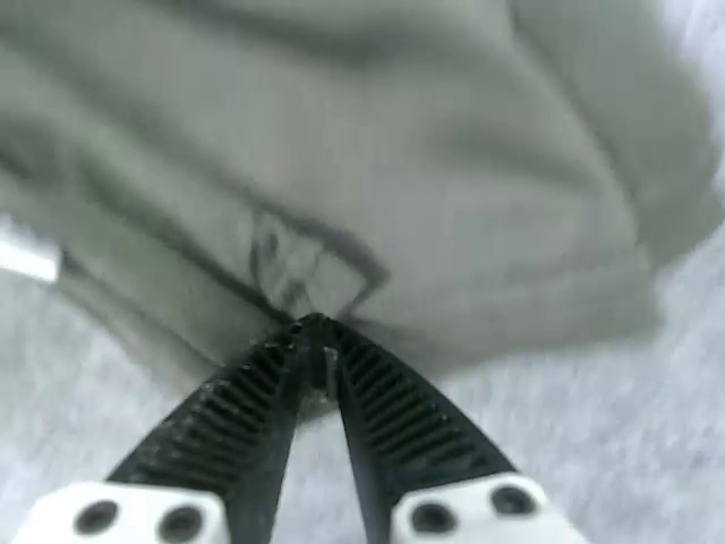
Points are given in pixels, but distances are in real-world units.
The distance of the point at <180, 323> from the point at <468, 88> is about 10.1 centimetres.
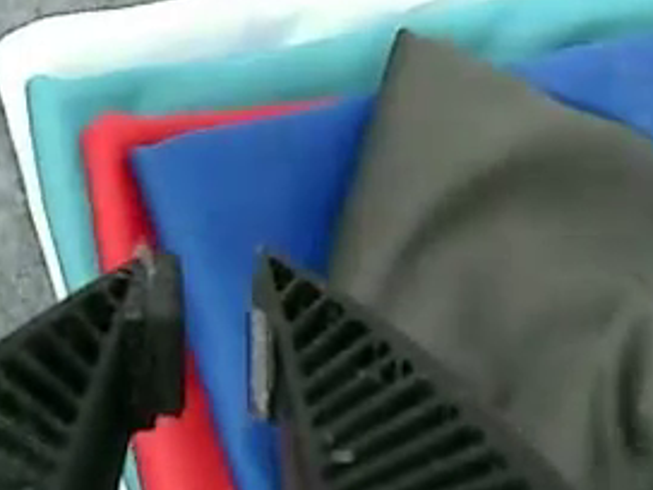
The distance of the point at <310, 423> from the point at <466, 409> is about 1.4 centimetres.
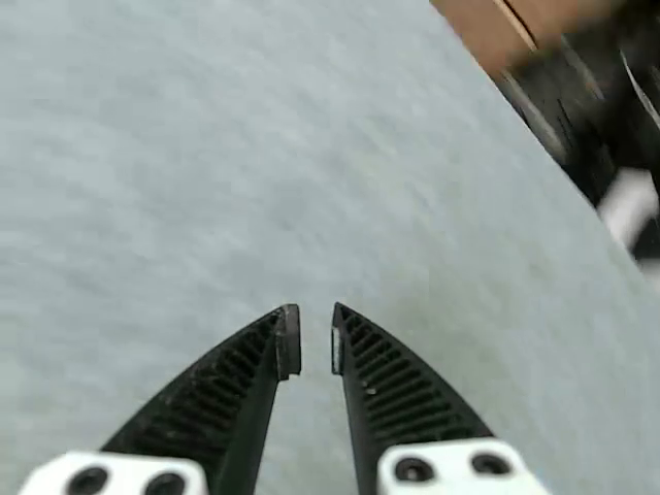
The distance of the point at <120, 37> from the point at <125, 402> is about 19.2 centimetres.
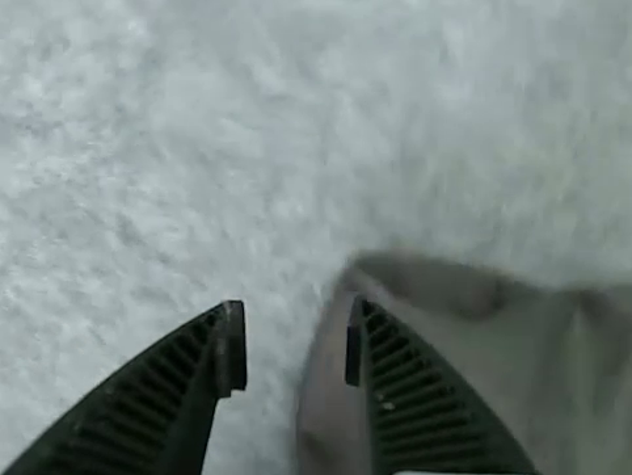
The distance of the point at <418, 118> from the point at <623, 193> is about 7.8 centimetres.
